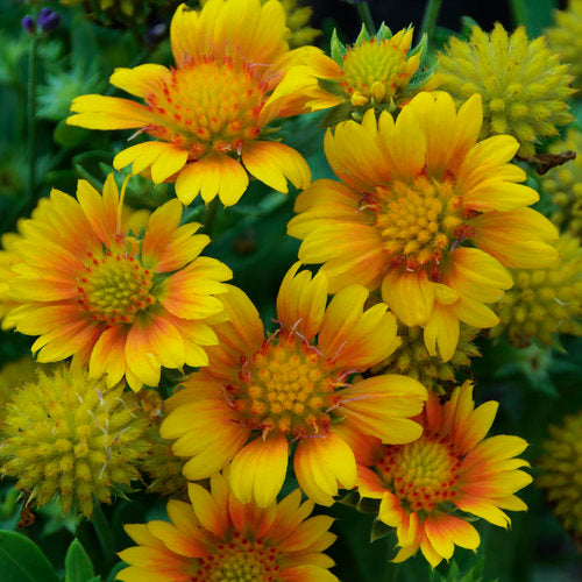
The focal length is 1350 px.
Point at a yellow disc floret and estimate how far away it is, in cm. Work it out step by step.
Position in the image: (509, 83)
Endpoints: (449, 42), (568, 122)
Apparent size = √((568 - 449)² + (122 - 42)²) = 143 px
True size ≈ 4.0 cm
Distance from the camera = focal length · true size / apparent size = 1350 · 4.0 / 143 = 37.8 cm
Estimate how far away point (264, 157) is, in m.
0.362
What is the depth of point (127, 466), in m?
0.353
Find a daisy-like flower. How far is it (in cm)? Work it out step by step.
Position in the image: (424, 215)
Endpoints: (326, 153), (538, 267)
Apparent size = √((538 - 326)² + (267 - 153)²) = 241 px
True size ≈ 6.4 cm
Distance from the camera = focal length · true size / apparent size = 1350 · 6.4 / 241 = 35.9 cm
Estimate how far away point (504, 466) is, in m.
0.361
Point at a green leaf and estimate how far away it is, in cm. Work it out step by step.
Position in the image: (338, 48)
Endpoints: (334, 28), (340, 64)
Apparent size = √((340 - 334)² + (64 - 28)²) = 36 px
True size ≈ 1.0 cm
Distance from the camera = focal length · true size / apparent size = 1350 · 1.0 / 36 = 37.5 cm
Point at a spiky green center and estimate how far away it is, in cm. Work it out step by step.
Position in the image: (421, 472)
Endpoints: (377, 469), (458, 472)
Apparent size = √((458 - 377)² + (472 - 469)²) = 81 px
True size ≈ 2.2 cm
Distance from the camera = focal length · true size / apparent size = 1350 · 2.2 / 81 = 36.7 cm
